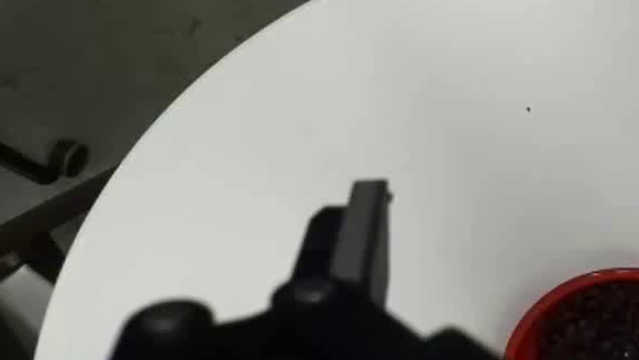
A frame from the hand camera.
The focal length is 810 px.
Q1. Straight-line distance, pixel [183, 107] to pixel [531, 327]? (in cm)
A1. 28.9 cm

Q2. Looking at this photo, what's the depth of pixel [486, 15]? (in cm)
A2. 51.7 cm

Q3. I need to know: is pixel [542, 290] over 100 cm from the camera?
A3. No

Q4. How far does the camera sit from pixel [183, 107]? (in cm)
A4. 60.1 cm

Q5. What distance is pixel [91, 115] from the camera at? (in cm)
A5. 147.6 cm

Q6. In this image, which is closer: pixel [297, 205] or pixel [531, 327]?
A6. Pixel [531, 327]

Q7. Please estimate how far pixel [542, 290] lies from pixel [486, 15]. (in cm)
A7. 19.4 cm

